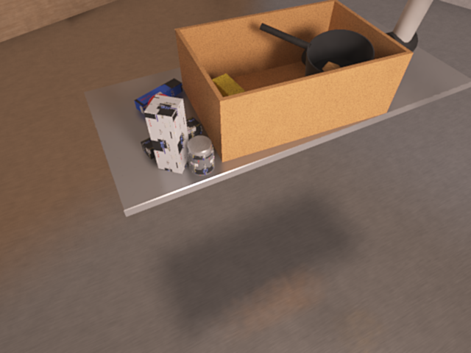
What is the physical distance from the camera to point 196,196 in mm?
1728

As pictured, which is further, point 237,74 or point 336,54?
point 237,74

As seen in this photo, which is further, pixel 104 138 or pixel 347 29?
pixel 347 29

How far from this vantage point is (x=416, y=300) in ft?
4.549

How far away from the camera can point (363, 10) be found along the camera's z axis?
3158 mm

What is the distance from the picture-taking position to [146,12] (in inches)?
122.62

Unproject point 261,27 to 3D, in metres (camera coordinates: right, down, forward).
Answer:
(0.084, -0.477, 1.057)

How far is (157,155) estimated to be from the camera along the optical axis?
90.9cm

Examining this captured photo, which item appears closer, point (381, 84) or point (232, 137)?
point (232, 137)

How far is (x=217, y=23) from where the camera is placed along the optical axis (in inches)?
42.20

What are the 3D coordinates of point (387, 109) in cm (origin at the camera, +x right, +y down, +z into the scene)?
(51.2, -22.7, 111.3)

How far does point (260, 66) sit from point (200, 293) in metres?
0.960

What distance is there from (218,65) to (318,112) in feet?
1.391

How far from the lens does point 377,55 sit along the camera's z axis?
107.3cm

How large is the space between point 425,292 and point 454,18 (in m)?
2.851

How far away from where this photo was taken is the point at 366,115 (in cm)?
108.9

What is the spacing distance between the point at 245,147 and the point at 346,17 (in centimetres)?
61.9
